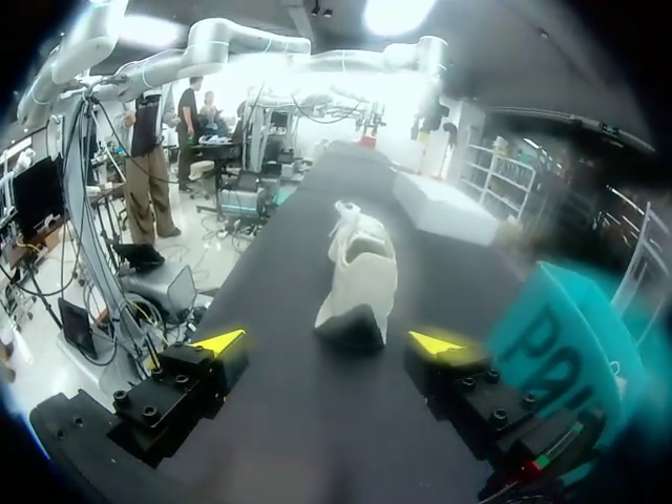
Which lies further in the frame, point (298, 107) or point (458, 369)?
point (298, 107)

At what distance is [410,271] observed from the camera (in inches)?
16.19

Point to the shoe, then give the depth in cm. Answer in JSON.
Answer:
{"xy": [357, 275], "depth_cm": 21.2}

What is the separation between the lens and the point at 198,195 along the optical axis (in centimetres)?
258.2

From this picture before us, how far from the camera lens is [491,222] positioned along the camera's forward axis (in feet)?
1.840

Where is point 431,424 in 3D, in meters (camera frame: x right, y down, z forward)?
(0.108, 0.181, 0.165)

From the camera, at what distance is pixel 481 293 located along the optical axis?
1.240 feet

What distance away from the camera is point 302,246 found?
0.431 meters

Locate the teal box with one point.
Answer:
[562, 336]

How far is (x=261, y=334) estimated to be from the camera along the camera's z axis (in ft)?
0.815

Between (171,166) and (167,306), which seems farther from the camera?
(171,166)

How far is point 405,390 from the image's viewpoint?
205 mm

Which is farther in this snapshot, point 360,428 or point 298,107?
point 298,107

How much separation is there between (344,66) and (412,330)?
86.2 centimetres

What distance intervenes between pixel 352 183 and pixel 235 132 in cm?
180.4

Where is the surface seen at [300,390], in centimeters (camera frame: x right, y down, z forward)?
(-2.9, 13.9, 19.6)

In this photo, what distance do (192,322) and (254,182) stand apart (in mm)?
1500

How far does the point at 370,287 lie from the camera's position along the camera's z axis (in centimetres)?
21.0

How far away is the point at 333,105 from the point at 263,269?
254.3 cm
